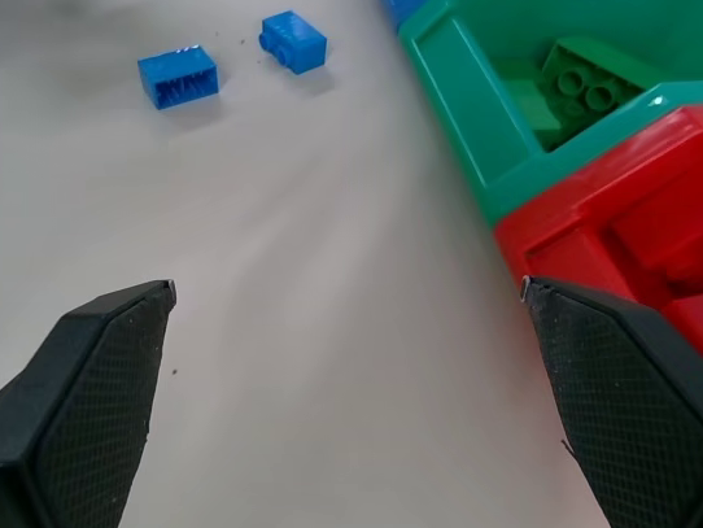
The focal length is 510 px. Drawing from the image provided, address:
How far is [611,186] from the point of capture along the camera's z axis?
14.8cm

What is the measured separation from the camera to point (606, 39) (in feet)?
0.82

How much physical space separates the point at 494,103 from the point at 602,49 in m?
0.09

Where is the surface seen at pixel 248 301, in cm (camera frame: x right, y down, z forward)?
(-3.8, 1.4, 18.9)

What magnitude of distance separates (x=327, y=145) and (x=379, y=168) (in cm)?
2.6

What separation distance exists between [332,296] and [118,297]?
11.7cm

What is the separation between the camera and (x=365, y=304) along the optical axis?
0.20 m

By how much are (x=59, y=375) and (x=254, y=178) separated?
0.539 ft

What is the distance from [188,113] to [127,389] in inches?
7.13

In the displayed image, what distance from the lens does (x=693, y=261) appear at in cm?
14.8

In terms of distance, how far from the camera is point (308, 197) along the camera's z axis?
0.22m

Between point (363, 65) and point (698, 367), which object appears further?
point (363, 65)

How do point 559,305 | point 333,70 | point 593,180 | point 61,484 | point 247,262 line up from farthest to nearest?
point 333,70 → point 247,262 → point 593,180 → point 559,305 → point 61,484

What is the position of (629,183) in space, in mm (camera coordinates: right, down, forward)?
(79, -23, 147)

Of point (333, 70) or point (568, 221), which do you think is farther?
point (333, 70)

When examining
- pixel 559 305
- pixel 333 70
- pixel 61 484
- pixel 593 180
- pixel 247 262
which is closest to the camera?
pixel 61 484

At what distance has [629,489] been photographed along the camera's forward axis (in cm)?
7.2

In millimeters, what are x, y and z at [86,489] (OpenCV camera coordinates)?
(-34, 29, 64)

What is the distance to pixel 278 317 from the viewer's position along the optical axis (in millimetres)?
189

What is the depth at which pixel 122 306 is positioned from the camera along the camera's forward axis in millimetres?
79

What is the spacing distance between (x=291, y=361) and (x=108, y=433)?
111 mm

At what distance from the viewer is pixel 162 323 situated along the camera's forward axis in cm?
9.7

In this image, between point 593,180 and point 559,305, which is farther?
point 593,180
